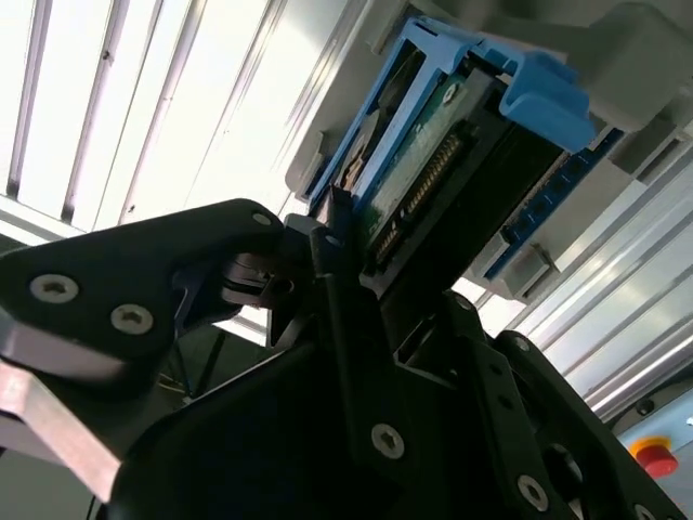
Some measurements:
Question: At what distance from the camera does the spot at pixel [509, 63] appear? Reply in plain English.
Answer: I'd say 10.2cm.

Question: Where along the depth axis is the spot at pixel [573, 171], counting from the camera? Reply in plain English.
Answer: I'd estimate 27.4cm.

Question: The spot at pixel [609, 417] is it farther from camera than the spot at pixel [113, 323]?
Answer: Yes.

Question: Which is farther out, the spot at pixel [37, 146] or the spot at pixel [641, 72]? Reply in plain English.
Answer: The spot at pixel [37, 146], by depth.

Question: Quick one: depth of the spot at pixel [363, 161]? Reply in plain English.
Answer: It's roughly 17.8cm from the lens.

